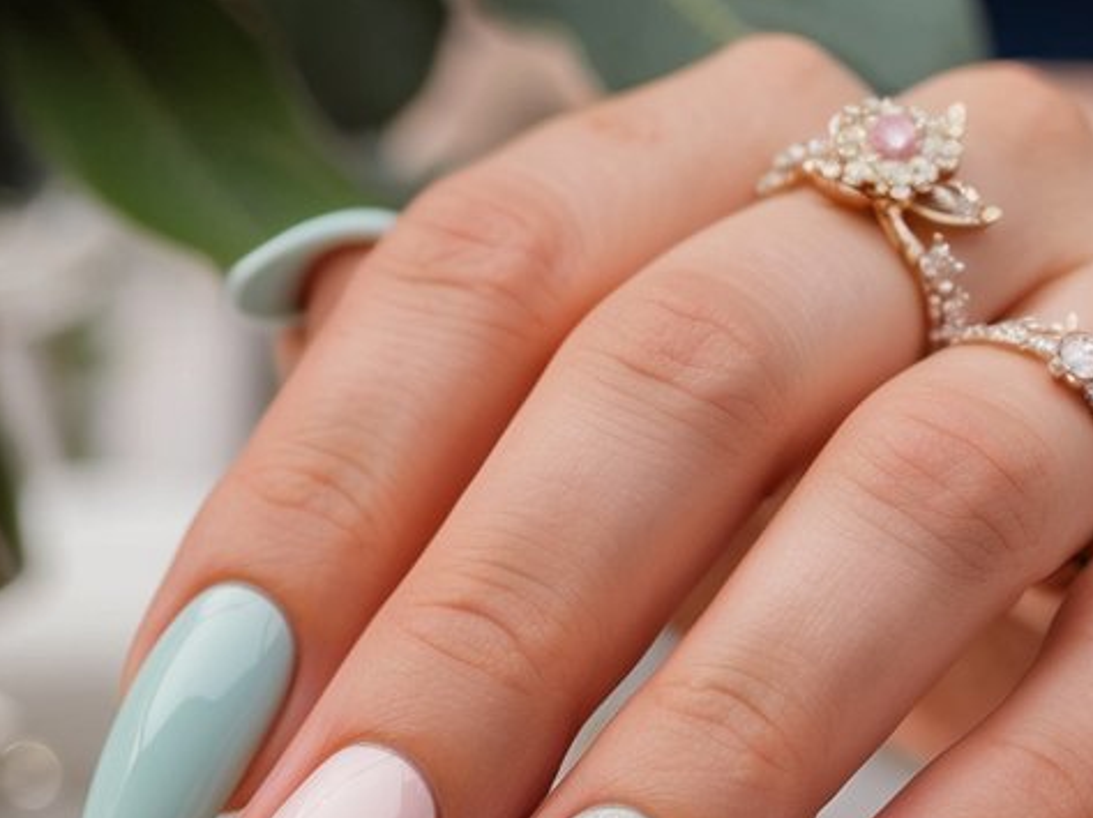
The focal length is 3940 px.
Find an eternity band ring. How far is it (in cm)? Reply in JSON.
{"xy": [898, 194], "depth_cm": 28.8}
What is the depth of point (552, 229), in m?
0.290
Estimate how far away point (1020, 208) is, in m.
0.294
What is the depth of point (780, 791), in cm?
25.4
